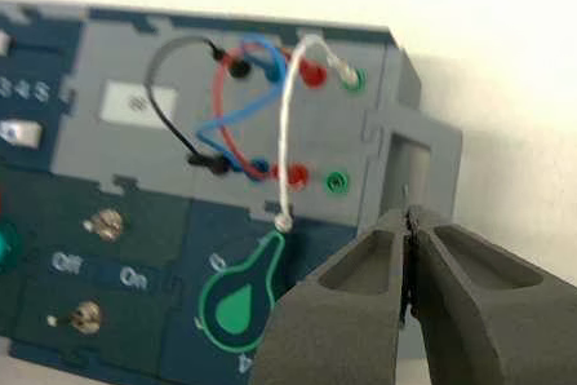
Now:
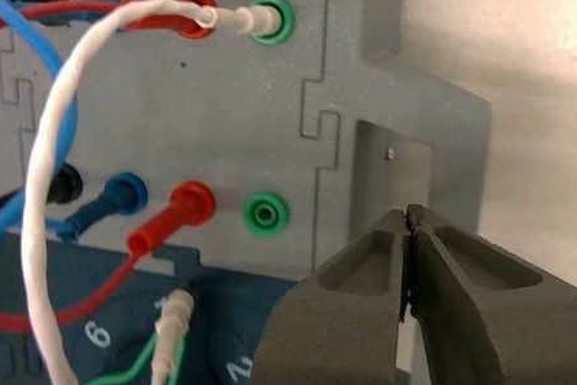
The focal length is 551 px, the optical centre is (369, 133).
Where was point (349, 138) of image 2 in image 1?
[387, 142]
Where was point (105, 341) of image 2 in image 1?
[221, 267]
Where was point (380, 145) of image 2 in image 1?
[404, 151]
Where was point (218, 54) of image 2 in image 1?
[323, 96]
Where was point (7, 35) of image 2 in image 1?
[211, 81]
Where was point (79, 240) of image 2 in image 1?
[221, 198]
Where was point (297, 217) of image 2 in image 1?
[353, 185]
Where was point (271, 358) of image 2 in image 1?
on the gripper
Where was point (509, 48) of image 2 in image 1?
[484, 134]
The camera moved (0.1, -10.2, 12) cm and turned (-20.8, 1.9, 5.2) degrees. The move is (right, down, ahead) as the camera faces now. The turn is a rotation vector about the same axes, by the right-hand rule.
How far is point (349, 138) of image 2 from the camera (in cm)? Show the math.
Same point in image 1: (387, 142)
Lens distortion: small
Without the rotation = (387, 142) rotated by (20.8, -1.9, -5.2) degrees = (360, -67)
Parallax in y = -67 - 138 = -205 px
Pixels from centre = -67 - 133 = -200 px
Depth = (focal length * move down - pixels from centre * move ahead) / parallax = (551 * (-10.2) - (-200) * 12) / (-205) = (-5620.2 - (-2400)) / (-205) = -3220.2 / (-205) = 15.7 cm
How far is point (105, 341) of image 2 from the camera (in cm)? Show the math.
Same point in image 1: (221, 267)
Lens distortion: small
Without the rotation = (221, 267) rotated by (20.8, -1.9, -5.2) degrees = (209, 78)
Parallax in y = 78 - 341 = -263 px
Pixels from centre = 78 - 133 = -55 px
Depth = (focal length * move down - pixels from centre * move ahead) / parallax = (551 * (-10.2) - (-55) * 12) / (-263) = (-5620.2 - (-660)) / (-263) = -4960.2 / (-263) = 18.9 cm
